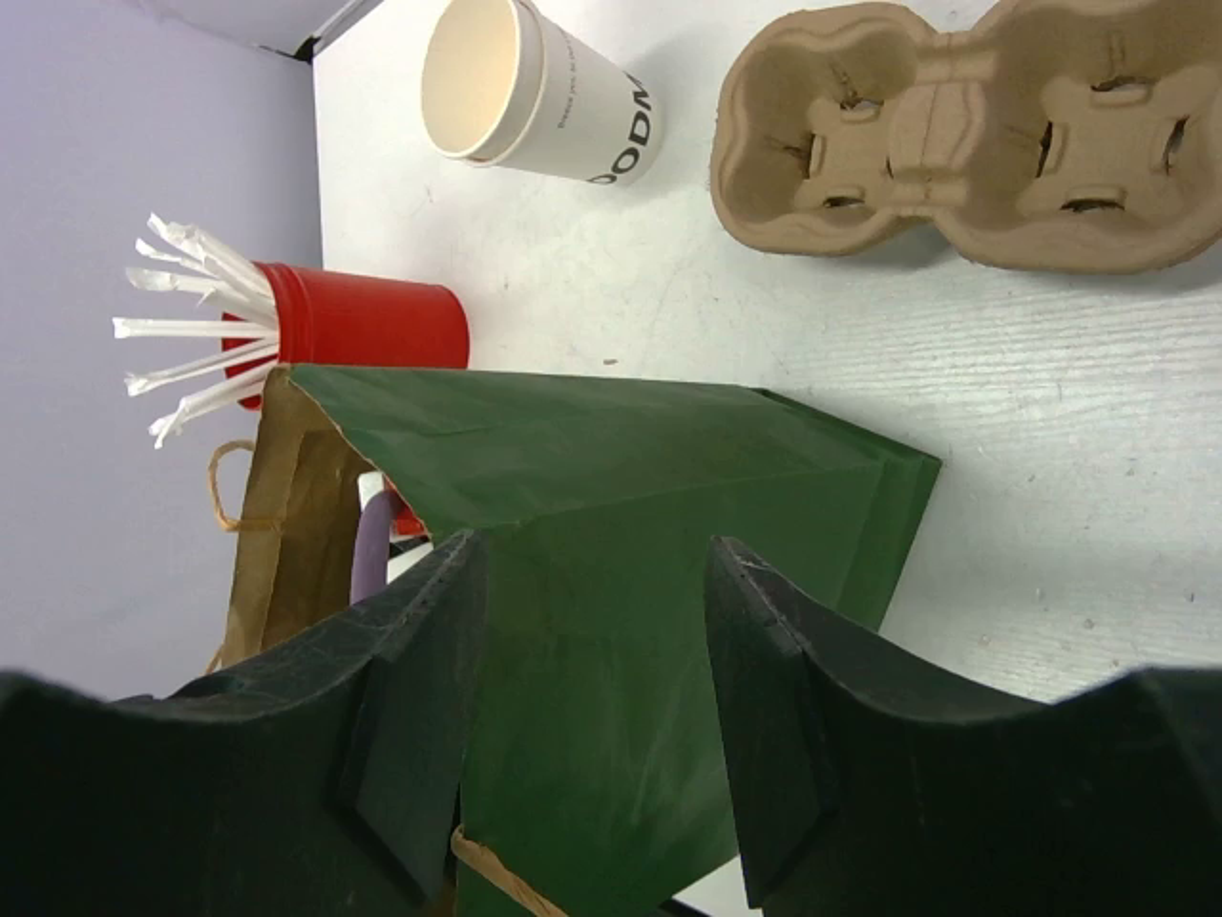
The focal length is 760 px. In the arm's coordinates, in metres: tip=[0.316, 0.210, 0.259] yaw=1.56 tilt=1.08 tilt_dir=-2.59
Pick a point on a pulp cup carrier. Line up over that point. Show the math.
Pulp cup carrier: at (955, 134)
Going straight down, the gripper lands at: (1000, 490)
Gap right in the picture ≈ -0.002 m
Gap up in the picture ≈ 0.141 m
Picture right, in the arm's axes = (cos(yaw), sin(yaw)) = (cos(1.56), sin(1.56)) = (0.011, 1.000)
Picture up, in the arm's axes = (-sin(yaw), cos(yaw)) = (-1.000, 0.011)
Move = gap right × picture right + gap up × picture up = -0.002 × (0.011, 1.000) + 0.141 × (-1.000, 0.011) = (-0.141, 0.000) m
Target = tip + move = (0.316, 0.210) + (-0.141, 0.000) = (0.175, 0.210) m
Distance to move = √((-0.141)² + 0.000²) = 0.141 m
Lined up before moving (within 0.02 m)? 0.141 ≥ 0.02, so no
